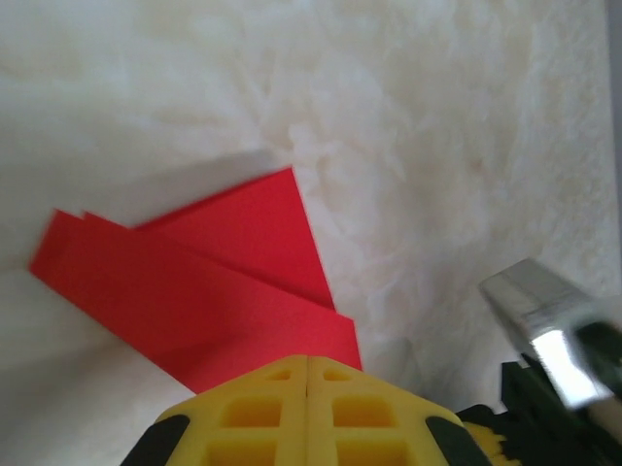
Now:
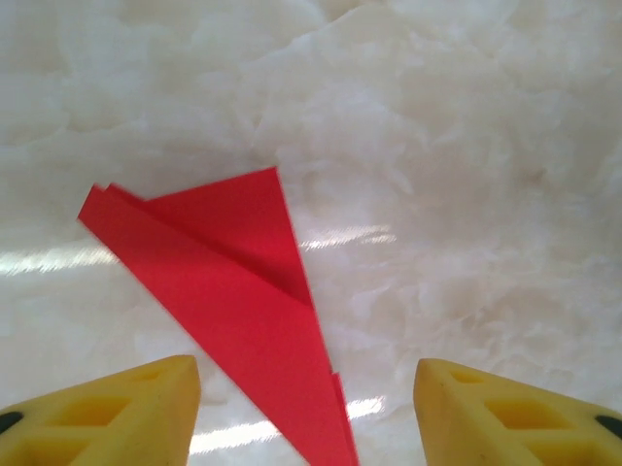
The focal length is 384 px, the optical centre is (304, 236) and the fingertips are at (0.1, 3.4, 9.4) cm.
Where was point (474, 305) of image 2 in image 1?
[452, 288]
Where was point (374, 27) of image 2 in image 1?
out of view
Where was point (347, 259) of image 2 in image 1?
[361, 256]
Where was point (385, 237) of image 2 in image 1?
[389, 227]
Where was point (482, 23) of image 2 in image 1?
[438, 15]
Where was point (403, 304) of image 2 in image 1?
[407, 297]
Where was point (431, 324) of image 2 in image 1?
[427, 313]
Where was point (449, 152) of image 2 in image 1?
[426, 138]
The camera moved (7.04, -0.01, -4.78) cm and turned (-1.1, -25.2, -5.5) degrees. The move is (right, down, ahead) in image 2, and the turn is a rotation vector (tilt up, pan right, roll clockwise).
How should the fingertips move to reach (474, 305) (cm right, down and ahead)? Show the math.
Match in image 1: (452, 288)
Lens distortion: small
Without the rotation = (452, 288) rotated by (1.1, 25.2, 5.5) degrees = (695, 326)
Shift in x = 695 - 474 = 221 px
Pixels from centre = 695 - 304 = 391 px
Depth = (focal length * move right - pixels from centre * move ahead) / shift = (384 * 7.04 - 391 * (-4.78)) / 221 = (2703.36 - (-1868.98)) / 221 = 4572.34 / 221 = 20.7 cm
Right of the camera = (x - centre x) * depth / focal length = (474 - 304) * 20.7 / 384 = 9.2 cm
Down from the camera = (y - centre y) * depth / focal length = (305 - 236) * 20.7 / 384 = 3.7 cm
From the fingertips = (right, down, depth) - fingertips = (9.2, 3.7, 20.7) - (0.1, 3.4, 9.4) = (9.1, 0.3, 11.3) cm
Would the fingertips close on that exact spot? no
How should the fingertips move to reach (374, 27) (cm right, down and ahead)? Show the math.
Match in image 1: out of view, so can't triangulate
Depth by eye: about 18.3 cm
Right of the camera: about 3.4 cm
Down from the camera: about -10.1 cm
From the fingertips = (right, down, depth) - fingertips = (3.4, -10.1, 18.3) - (0.1, 3.4, 9.4) = (3.3, -13.5, 8.9) cm
Would the fingertips close on that exact spot? no
